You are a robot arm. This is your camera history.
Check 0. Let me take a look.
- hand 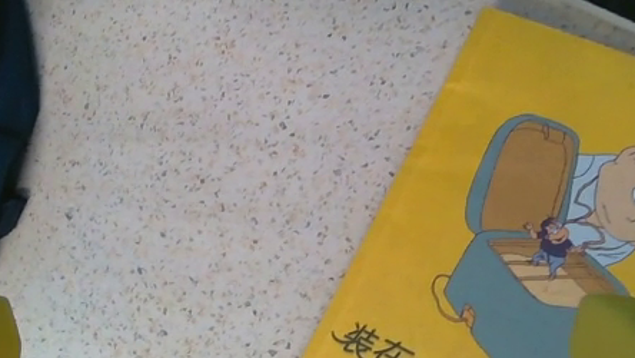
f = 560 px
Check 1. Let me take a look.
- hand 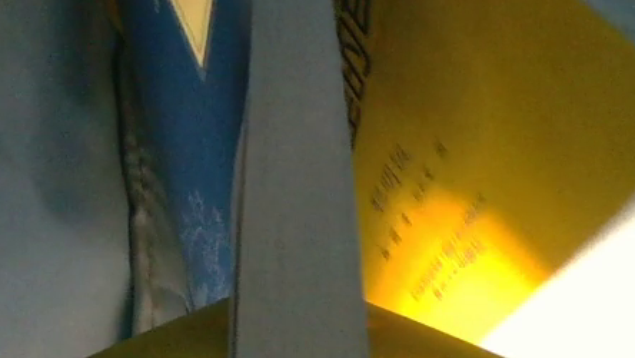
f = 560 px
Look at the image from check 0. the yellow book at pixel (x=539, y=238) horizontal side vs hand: right
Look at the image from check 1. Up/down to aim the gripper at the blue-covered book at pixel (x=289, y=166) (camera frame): up
